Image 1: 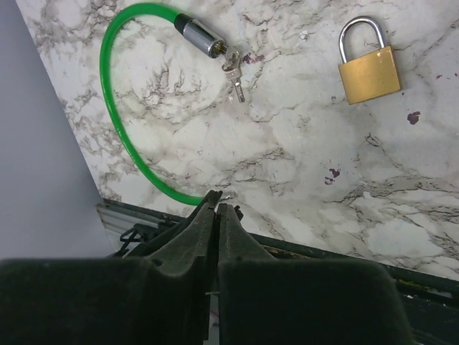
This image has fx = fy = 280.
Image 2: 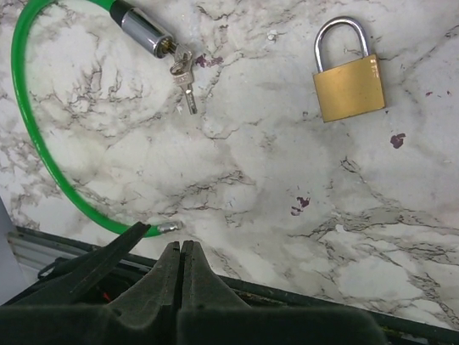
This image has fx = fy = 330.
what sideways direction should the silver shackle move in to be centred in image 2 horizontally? Left.
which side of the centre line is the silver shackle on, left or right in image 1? Right.
